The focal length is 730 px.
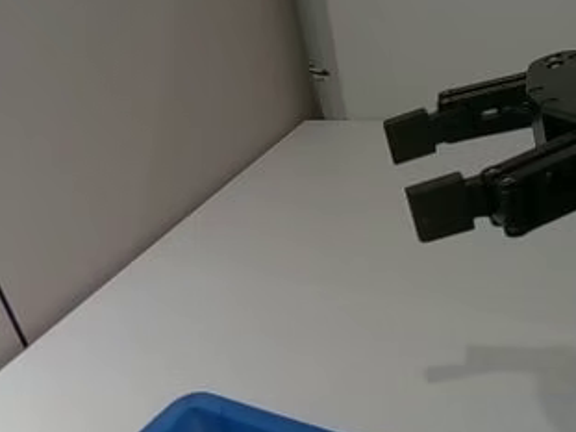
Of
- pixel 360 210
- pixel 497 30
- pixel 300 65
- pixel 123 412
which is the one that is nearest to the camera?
pixel 123 412

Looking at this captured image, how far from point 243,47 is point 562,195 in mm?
530

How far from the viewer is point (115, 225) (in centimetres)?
60.1

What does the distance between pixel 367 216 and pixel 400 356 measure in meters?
0.182

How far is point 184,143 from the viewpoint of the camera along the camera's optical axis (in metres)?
0.666

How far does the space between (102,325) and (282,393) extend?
0.556 ft

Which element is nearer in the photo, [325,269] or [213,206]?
[325,269]

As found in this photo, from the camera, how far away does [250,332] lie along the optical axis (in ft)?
1.598

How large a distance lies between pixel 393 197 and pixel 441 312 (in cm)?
17.0

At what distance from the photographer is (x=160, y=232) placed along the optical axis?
65.0cm

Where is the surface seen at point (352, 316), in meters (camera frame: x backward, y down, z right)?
(-0.484, 0.066, 0.042)

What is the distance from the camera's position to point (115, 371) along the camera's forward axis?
0.473 meters

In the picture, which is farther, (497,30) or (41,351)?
(497,30)

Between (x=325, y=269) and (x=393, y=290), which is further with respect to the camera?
(x=325, y=269)

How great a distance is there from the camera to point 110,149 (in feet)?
1.935

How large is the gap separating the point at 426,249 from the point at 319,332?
115 millimetres

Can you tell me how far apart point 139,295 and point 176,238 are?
3.56 inches

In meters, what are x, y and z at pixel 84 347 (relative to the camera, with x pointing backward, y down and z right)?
(-0.504, 0.094, -0.146)

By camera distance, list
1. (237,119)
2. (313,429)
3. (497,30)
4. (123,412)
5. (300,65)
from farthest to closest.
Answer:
1. (300,65)
2. (237,119)
3. (497,30)
4. (123,412)
5. (313,429)

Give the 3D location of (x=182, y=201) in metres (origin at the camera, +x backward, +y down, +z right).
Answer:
(-0.672, -0.013, -0.098)

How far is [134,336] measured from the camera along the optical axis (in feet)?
1.663

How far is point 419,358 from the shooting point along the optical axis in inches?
17.06

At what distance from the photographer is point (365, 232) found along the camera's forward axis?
1.901 feet
